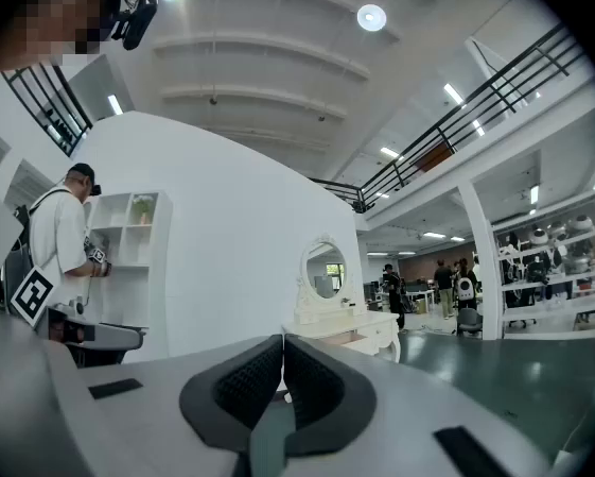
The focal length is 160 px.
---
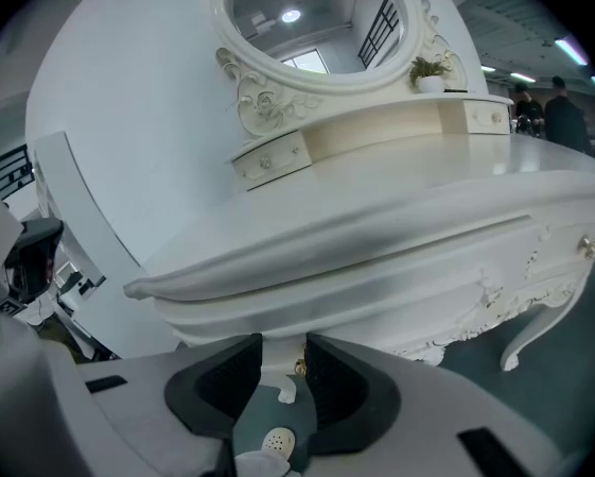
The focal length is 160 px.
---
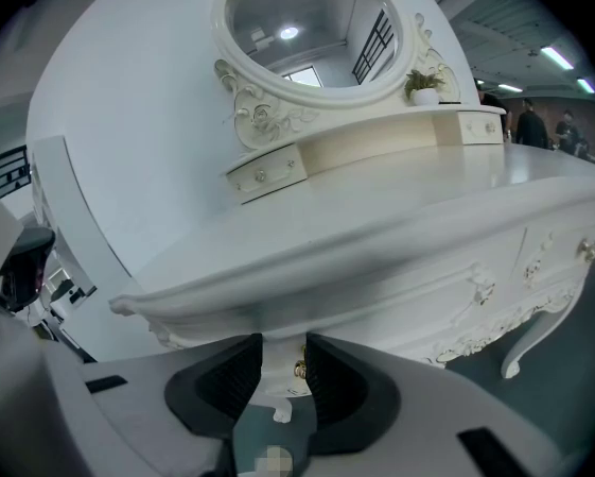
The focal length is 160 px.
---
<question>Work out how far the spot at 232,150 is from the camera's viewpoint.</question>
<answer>0.4 m</answer>
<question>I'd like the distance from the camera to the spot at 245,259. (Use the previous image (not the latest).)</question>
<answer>0.1 m</answer>
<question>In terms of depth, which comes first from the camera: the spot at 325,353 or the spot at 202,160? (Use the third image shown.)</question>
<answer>the spot at 325,353</answer>
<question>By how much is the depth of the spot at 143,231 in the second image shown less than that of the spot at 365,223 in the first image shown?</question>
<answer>3.4 m</answer>
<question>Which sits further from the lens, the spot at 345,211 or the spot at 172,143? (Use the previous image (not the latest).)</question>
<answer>the spot at 172,143</answer>
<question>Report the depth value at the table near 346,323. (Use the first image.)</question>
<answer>1.2 m</answer>
